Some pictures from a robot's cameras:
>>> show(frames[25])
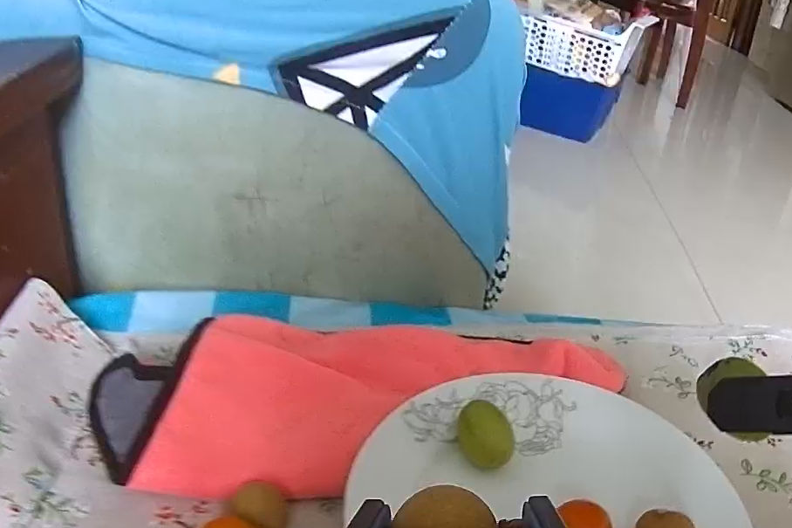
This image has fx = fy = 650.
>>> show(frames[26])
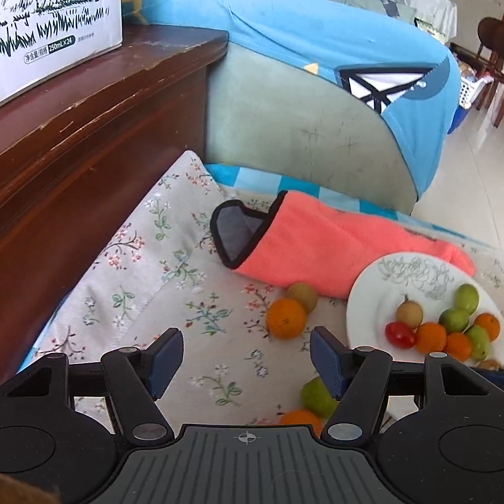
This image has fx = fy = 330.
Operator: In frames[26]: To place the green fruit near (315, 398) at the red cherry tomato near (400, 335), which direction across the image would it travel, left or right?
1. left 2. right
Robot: 2
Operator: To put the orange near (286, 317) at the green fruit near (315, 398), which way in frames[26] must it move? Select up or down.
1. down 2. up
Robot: 1
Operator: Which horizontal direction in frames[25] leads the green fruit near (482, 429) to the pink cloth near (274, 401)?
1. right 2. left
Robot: 2
